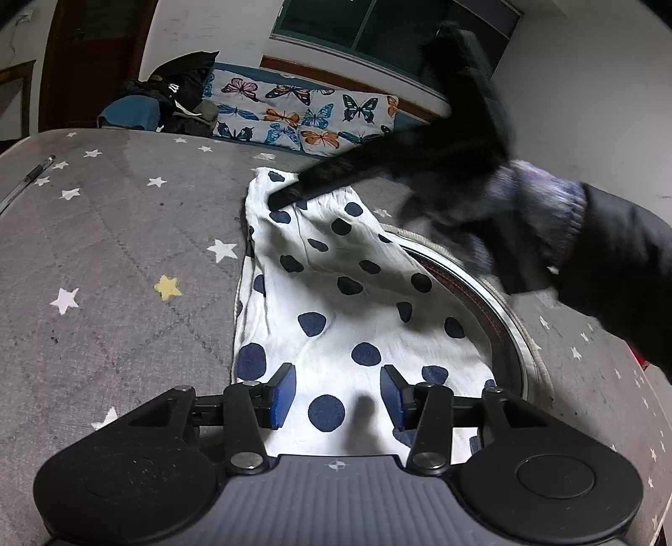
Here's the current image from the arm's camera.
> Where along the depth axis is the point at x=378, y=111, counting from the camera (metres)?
About 1.62 metres.
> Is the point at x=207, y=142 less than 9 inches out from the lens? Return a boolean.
False
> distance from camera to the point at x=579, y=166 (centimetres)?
About 154 centimetres.
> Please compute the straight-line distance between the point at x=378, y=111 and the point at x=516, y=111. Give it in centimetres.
About 142 centimetres.
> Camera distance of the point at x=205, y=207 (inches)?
About 11 inches.
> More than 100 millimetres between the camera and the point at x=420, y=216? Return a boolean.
True
